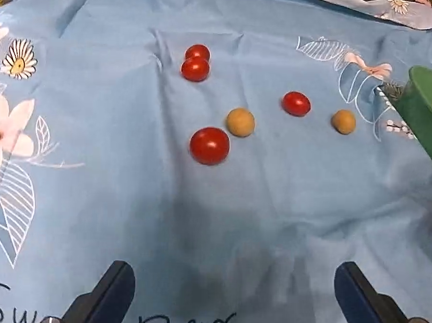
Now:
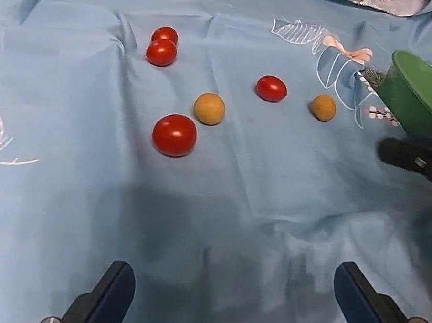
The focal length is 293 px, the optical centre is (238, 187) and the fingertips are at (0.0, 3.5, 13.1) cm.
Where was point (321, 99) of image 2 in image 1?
[342, 114]
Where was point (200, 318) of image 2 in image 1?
[230, 303]
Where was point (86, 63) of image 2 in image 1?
[125, 77]
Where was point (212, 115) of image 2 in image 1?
[243, 128]
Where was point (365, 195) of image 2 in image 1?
[380, 203]
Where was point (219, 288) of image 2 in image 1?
[247, 278]
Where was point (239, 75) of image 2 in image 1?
[267, 90]
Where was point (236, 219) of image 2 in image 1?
[263, 220]
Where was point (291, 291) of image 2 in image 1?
[311, 285]
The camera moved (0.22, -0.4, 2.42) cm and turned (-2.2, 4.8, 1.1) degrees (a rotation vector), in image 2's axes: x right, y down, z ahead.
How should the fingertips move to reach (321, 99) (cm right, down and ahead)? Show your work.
In image 1: (342, 114)
Lens distortion: small
Corrected for the turn = (342, 114) rotated by (2.2, -4.8, -1.1) degrees = (315, 102)
Shift in x = 315 − 321 = -6 px, too small to triangulate
Depth ≈ 28.0 cm
Right of the camera ≈ 8.4 cm
Down from the camera ≈ -8.9 cm
From the fingertips = (right, down, depth) − fingertips = (8.4, -8.9, 28.0) − (0.0, 3.5, 13.1) = (8.4, -12.4, 14.9) cm
Would closing now pinch that exact spot? no
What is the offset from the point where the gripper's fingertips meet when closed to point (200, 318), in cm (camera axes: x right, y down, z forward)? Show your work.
In image 1: (230, 303)
Lens distortion: too large to triangulate
Depth ≈ 13.1 cm
Right of the camera ≈ -1.8 cm
Down from the camera ≈ 6.3 cm
From the fingertips = (right, down, depth) − fingertips = (-1.8, 6.3, 13.1) − (0.0, 3.5, 13.1) = (-1.8, 2.8, 0.0) cm
Would closing now pinch that exact spot? no
